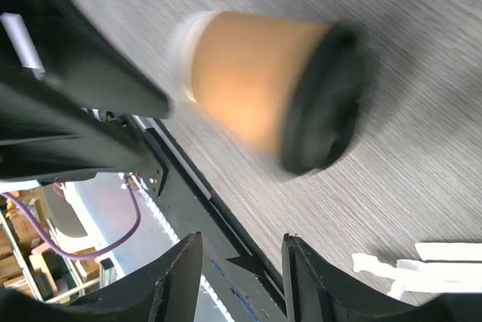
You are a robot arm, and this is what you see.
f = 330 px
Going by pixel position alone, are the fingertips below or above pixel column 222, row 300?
Above.
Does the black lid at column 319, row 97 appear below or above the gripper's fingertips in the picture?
Above.
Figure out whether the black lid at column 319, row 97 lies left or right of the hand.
Right.
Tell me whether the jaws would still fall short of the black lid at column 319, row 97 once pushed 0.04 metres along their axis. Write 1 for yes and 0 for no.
1
